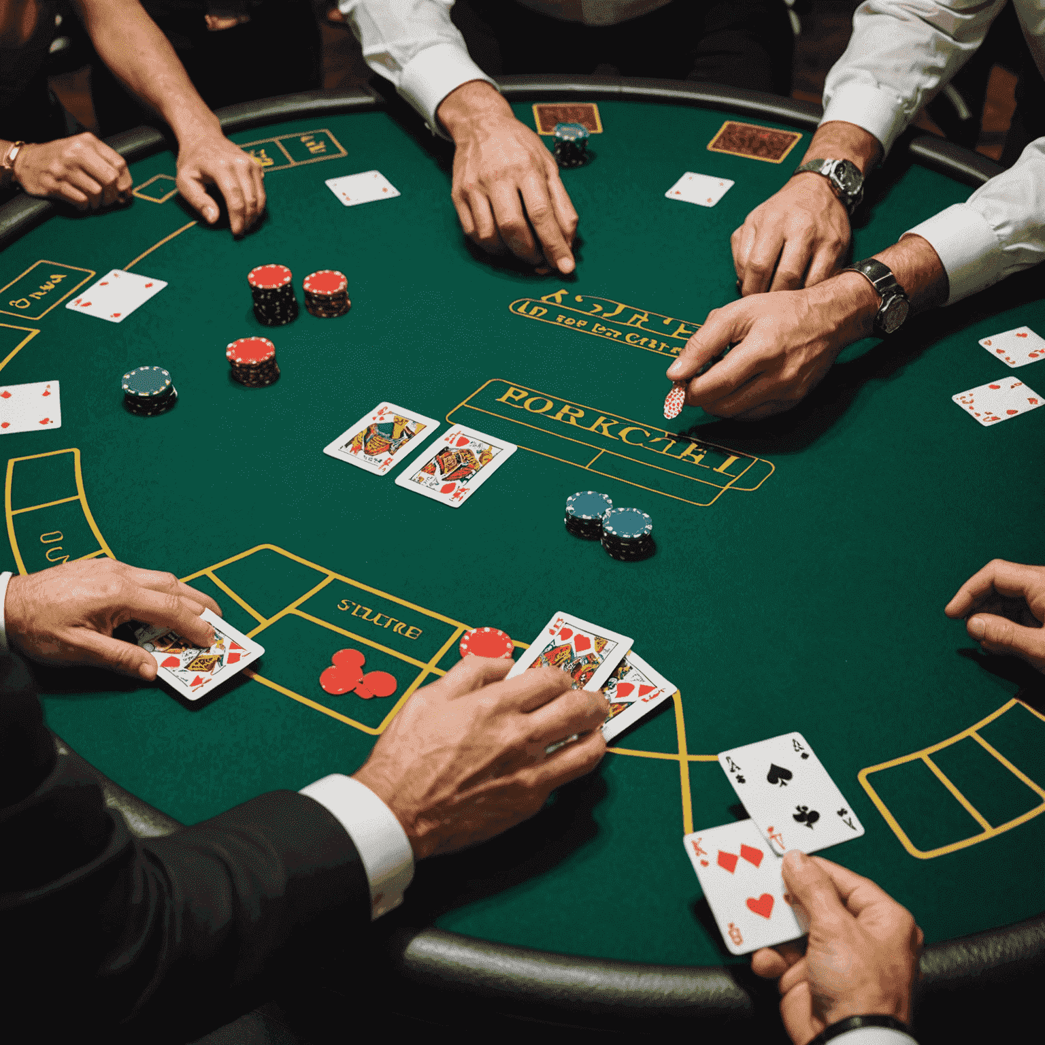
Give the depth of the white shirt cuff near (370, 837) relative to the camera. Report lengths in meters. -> 0.848
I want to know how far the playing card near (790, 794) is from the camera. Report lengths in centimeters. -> 88.5
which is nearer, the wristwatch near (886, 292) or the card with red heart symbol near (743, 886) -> card with red heart symbol
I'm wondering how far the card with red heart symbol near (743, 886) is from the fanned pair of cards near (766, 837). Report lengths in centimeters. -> 4.2
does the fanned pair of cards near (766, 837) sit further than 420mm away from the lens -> yes
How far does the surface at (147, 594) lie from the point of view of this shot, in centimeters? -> 95.1
